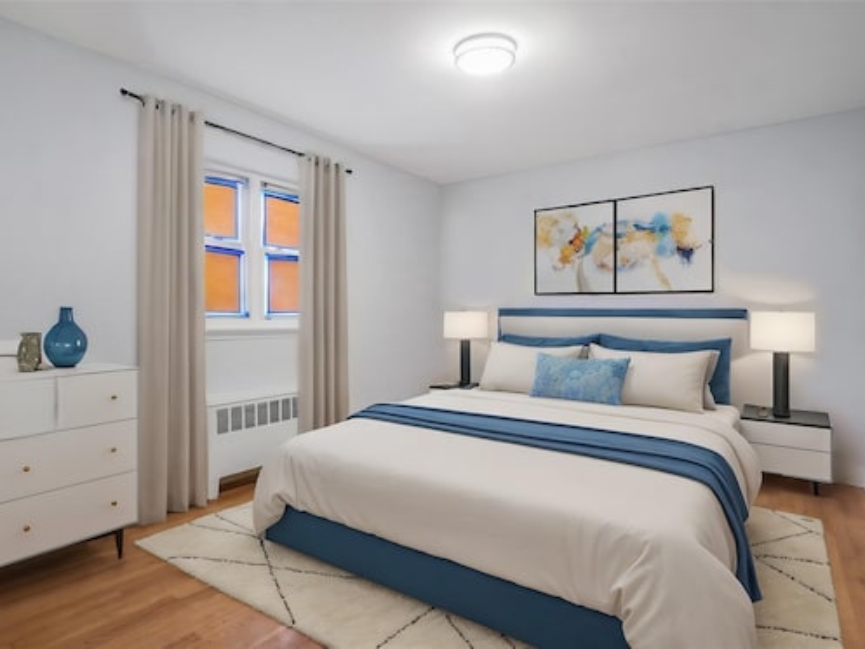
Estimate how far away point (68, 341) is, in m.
2.441
